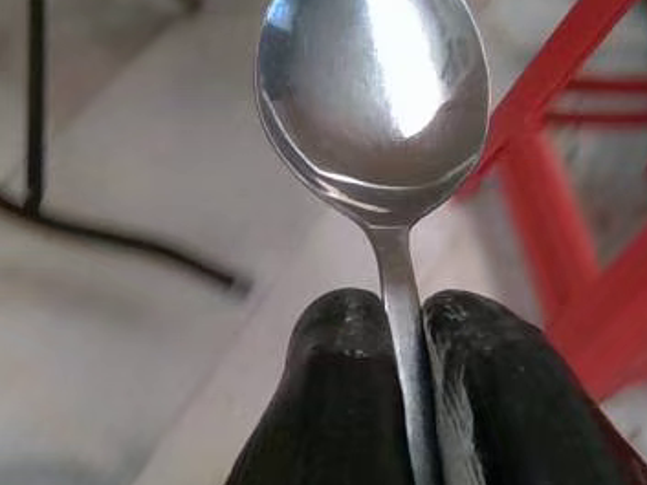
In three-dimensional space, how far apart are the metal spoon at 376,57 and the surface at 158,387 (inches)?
Best guess: 26.4 inches.
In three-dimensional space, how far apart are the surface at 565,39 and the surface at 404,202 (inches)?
Best guess: 26.0 inches.
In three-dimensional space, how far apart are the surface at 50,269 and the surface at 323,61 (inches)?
Best guess: 29.4 inches.
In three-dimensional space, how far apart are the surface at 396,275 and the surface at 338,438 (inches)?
Best guess: 1.6 inches.
